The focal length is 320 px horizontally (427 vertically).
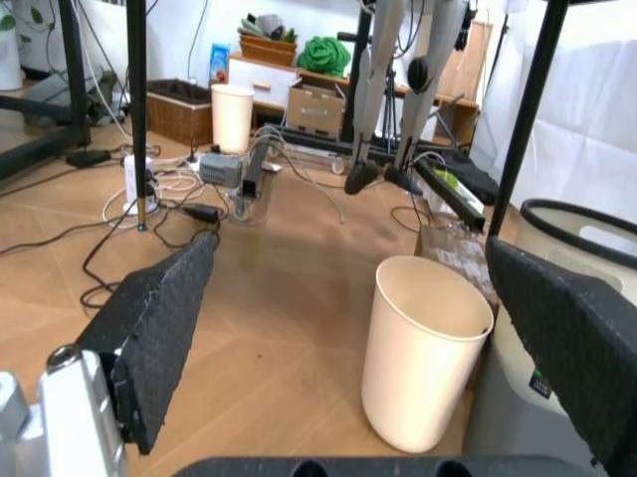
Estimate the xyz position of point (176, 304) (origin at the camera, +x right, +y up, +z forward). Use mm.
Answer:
(-40, -14, 92)

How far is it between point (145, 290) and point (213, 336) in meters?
0.782

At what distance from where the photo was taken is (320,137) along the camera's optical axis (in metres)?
1.998

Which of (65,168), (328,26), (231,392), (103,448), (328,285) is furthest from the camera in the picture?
(328,26)

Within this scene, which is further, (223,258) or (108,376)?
(223,258)

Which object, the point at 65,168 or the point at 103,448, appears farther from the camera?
the point at 65,168

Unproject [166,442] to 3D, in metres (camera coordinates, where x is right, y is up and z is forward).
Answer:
(-0.280, -0.286, 0.593)

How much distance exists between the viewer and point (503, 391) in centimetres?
52.6

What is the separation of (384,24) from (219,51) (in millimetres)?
1619

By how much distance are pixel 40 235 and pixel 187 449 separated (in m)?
0.810

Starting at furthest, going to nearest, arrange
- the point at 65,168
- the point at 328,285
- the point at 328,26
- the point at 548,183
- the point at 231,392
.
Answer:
the point at 328,26 → the point at 548,183 → the point at 65,168 → the point at 328,285 → the point at 231,392

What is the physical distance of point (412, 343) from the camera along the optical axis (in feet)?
1.813

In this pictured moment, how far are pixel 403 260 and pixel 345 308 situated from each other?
32.4 cm

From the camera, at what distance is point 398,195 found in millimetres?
1891

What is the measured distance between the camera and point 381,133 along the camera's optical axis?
7.588ft

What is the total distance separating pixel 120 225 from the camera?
3.684 feet

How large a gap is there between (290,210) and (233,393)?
84.9 centimetres

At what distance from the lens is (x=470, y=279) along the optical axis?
0.793 meters

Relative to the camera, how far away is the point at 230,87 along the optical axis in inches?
74.64

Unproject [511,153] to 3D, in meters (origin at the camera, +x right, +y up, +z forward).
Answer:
(0.612, 0.201, 1.007)

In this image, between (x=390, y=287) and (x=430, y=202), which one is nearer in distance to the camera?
(x=390, y=287)

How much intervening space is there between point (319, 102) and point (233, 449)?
69.69 inches

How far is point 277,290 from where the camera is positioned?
1.003m
